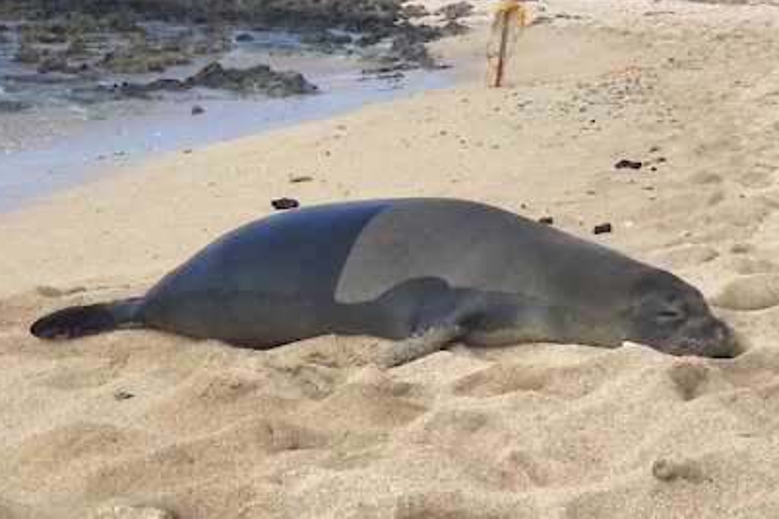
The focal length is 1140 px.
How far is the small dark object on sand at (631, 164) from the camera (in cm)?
714.1
